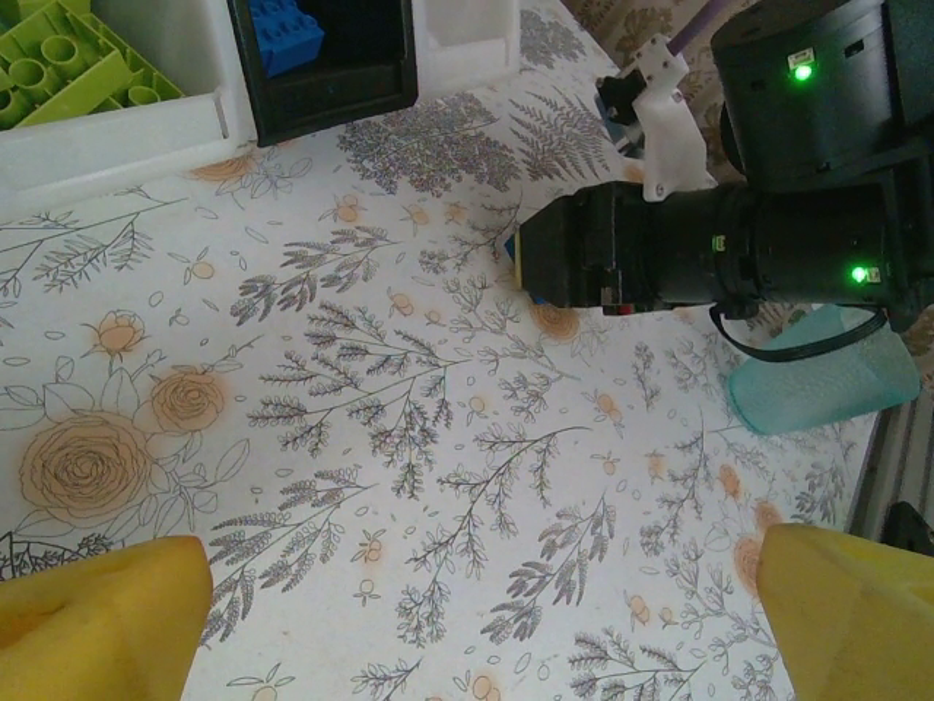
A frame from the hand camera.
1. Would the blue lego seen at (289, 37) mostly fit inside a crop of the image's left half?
yes
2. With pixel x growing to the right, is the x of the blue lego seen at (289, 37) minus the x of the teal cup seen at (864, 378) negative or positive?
negative
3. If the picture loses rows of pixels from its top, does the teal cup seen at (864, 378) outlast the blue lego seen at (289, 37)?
yes
